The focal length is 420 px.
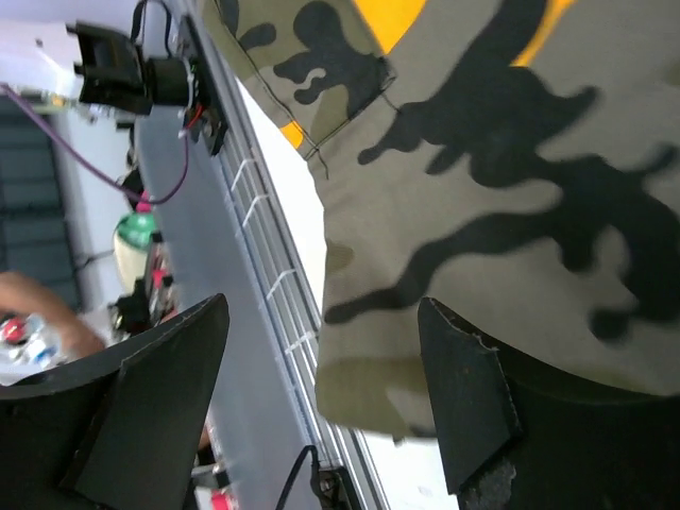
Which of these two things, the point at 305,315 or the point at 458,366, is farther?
the point at 305,315

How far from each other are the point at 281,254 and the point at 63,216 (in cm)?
235.4

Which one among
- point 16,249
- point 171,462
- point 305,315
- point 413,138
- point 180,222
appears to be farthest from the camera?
point 16,249

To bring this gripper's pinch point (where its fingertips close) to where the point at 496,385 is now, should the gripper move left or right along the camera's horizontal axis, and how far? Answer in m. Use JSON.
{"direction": "right", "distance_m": 0.036}

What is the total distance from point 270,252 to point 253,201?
6.5 cm

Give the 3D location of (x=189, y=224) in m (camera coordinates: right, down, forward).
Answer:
(-0.269, -0.065, 0.741)

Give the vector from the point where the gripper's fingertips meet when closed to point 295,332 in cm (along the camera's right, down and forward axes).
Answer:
(-4.1, 5.9, 29.7)

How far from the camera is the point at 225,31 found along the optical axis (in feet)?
0.83

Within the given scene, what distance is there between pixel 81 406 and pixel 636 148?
16.6 centimetres

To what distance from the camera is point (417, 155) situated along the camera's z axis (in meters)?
0.21

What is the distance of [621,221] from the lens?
0.467ft

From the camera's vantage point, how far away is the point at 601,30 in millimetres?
135

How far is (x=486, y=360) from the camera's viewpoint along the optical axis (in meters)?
0.09

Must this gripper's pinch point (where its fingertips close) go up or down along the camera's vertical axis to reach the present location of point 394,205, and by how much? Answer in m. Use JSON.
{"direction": "up", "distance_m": 0.048}

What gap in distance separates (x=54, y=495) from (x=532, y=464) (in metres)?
0.07

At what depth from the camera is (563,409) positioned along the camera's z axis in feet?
0.18

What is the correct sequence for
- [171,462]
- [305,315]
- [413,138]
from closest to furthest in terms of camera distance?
[171,462] < [413,138] < [305,315]

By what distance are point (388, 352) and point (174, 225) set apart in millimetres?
731

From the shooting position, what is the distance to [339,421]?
22.2cm

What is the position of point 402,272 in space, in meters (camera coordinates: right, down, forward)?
(0.034, 0.006, 0.233)

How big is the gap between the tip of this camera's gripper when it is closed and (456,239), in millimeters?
85

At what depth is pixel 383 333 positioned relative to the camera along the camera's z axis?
0.23 meters

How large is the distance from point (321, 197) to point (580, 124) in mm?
161

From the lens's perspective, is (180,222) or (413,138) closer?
(413,138)

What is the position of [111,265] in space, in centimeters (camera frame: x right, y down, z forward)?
(-126.0, 2.1, 227.1)

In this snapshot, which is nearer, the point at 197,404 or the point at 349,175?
the point at 197,404

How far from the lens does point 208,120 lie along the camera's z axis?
54.7cm
